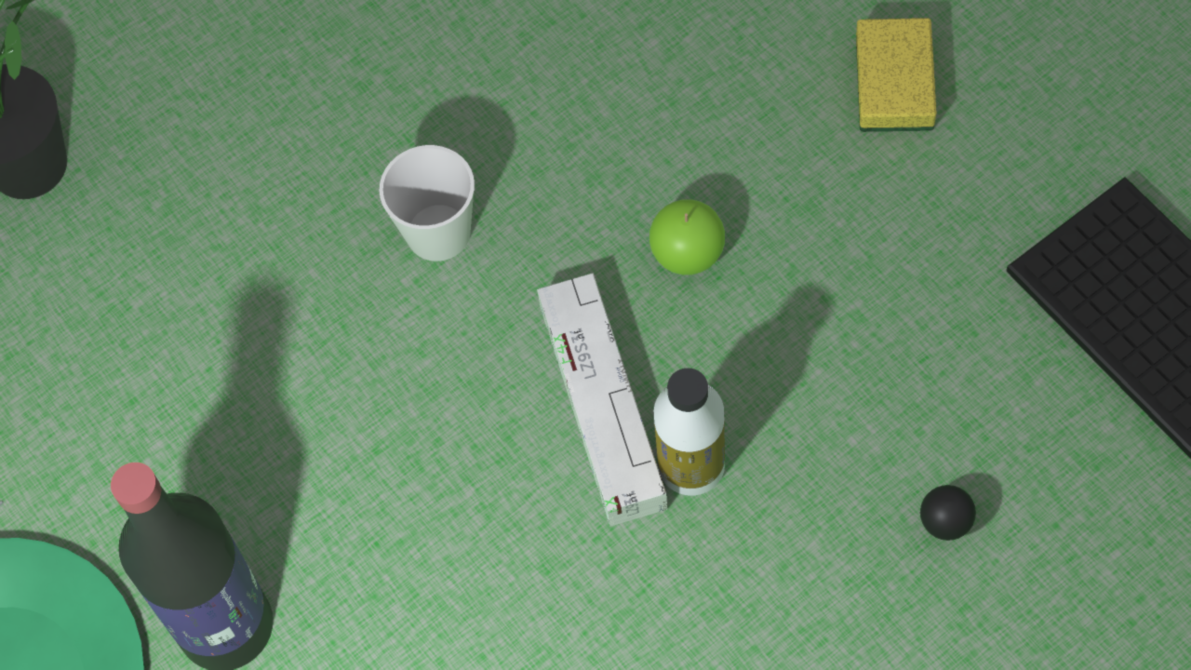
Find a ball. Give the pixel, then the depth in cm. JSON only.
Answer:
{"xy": [947, 512], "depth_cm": 176.0}

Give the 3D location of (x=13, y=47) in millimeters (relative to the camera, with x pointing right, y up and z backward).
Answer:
(-466, 230, -1844)

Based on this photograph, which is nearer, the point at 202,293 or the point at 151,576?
the point at 151,576

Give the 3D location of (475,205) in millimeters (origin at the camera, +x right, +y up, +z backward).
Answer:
(-101, 109, -1944)

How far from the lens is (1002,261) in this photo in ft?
6.212

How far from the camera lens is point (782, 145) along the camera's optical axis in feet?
6.403

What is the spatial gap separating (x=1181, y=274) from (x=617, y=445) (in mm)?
478

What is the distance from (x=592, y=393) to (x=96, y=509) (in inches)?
16.09

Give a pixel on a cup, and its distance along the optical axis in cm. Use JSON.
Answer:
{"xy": [430, 200], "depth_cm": 193.5}

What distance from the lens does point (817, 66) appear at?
1.983 meters

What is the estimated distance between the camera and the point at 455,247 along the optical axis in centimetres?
190.8

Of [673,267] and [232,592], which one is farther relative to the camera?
[673,267]

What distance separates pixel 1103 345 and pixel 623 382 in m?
0.384

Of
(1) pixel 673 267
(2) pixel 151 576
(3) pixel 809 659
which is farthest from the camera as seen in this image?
(1) pixel 673 267

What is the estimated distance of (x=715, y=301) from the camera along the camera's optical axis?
1.893 meters

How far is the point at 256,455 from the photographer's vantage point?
1858 millimetres

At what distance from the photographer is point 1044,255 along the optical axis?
6.161ft

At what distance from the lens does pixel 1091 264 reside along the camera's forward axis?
73.58 inches

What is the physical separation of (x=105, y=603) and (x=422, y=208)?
16.54 inches
